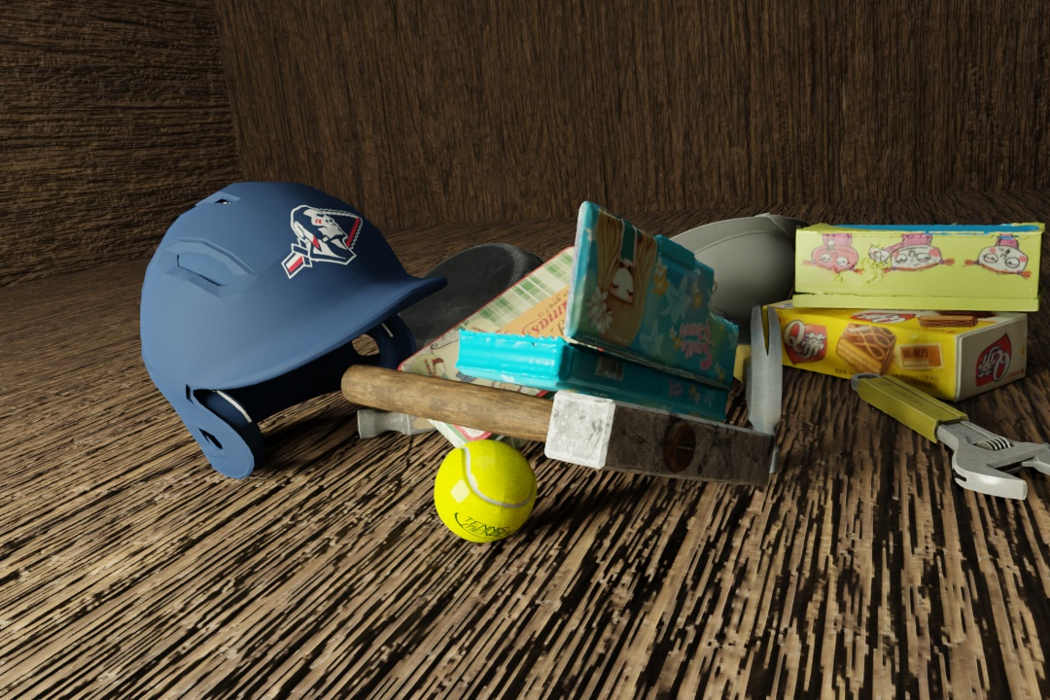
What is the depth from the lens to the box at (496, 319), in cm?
74.8
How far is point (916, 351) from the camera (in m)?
0.840
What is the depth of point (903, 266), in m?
0.830
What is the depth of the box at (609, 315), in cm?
65.1
